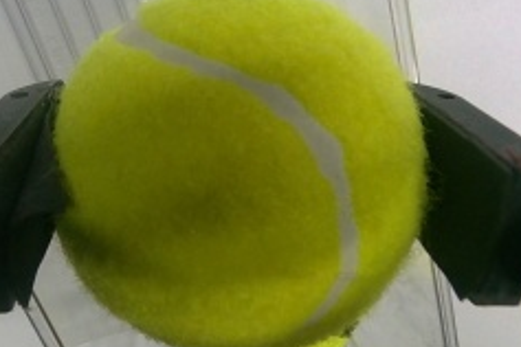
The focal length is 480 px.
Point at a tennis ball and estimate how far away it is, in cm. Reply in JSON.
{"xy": [240, 137], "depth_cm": 7.4}
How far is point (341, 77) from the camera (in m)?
0.075
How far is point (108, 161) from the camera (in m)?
0.080
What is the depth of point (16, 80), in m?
0.162
